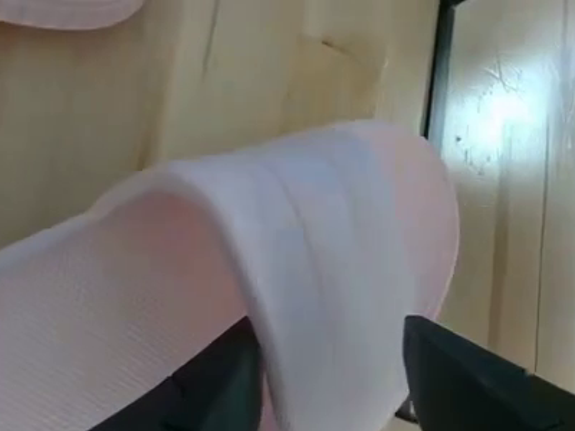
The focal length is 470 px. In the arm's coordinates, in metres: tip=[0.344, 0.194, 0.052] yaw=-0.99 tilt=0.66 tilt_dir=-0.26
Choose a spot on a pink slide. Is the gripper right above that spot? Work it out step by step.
Pink slide: pixel (26, 365)
Where the gripper would land: (310, 330)
Gap right in the image ≈ -0.065 m
Gap up in the image ≈ -0.009 m
Image right, in the arm's axes = (cos(yaw), sin(yaw)) = (cos(-0.99), sin(-0.99)) = (0.549, -0.836)
Image up, in the arm's axes = (-sin(yaw), cos(yaw)) = (0.836, 0.549)
Move = gap right × image right + gap up × image up = -0.065 × (0.549, -0.836) + (-0.009) × (0.836, 0.549) = (-0.043, 0.049) m
Goal = tip + move = (0.344, 0.194) + (-0.043, 0.049) = (0.301, 0.243) m
Distance to move = √((-0.043)² + 0.049²) = 0.065 m
Lined up (within 0.02 m)? 0.065 ≥ 0.02, so no
